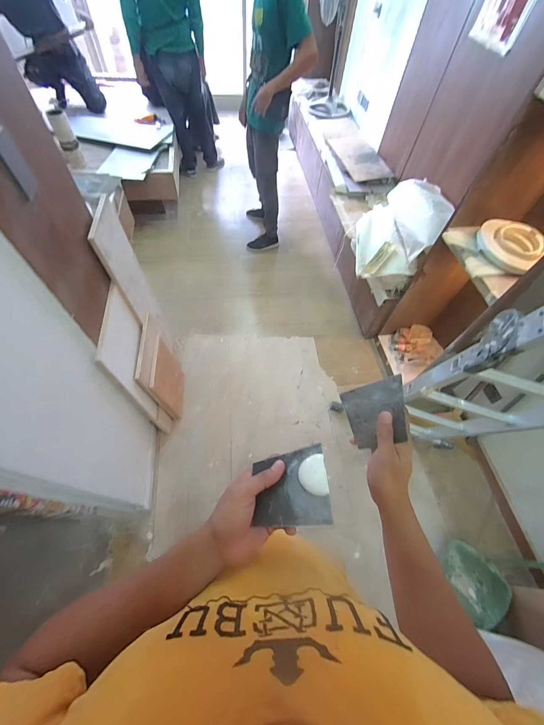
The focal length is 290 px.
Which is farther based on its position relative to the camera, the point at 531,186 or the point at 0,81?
the point at 531,186

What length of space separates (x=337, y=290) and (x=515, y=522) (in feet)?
5.081

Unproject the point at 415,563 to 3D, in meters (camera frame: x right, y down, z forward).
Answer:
(0.184, 0.258, 0.374)

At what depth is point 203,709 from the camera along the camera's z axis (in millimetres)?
192

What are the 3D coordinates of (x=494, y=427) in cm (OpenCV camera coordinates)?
(78.2, 22.9, 102.3)

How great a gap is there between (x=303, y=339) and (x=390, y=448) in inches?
59.64

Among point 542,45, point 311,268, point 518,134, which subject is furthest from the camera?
point 311,268

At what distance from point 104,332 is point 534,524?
1927mm

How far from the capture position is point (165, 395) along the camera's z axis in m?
1.398

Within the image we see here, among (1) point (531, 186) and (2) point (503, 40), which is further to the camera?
(2) point (503, 40)

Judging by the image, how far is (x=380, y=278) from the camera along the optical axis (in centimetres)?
166.9

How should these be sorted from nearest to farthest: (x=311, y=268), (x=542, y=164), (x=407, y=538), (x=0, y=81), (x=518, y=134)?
(x=407, y=538) → (x=0, y=81) → (x=518, y=134) → (x=542, y=164) → (x=311, y=268)

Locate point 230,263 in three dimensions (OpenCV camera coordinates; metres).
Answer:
(-0.344, -0.827, 2.437)

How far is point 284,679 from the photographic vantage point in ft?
0.708

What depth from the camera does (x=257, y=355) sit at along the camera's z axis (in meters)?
1.852

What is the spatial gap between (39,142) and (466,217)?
1474 mm

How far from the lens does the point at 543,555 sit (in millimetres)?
1241

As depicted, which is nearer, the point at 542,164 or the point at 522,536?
the point at 542,164

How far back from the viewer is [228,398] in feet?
5.472

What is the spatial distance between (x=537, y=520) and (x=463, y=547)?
12.95 inches

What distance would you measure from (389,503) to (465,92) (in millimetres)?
2231

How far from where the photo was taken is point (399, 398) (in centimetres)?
43.0

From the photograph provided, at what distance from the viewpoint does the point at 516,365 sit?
4.189 ft
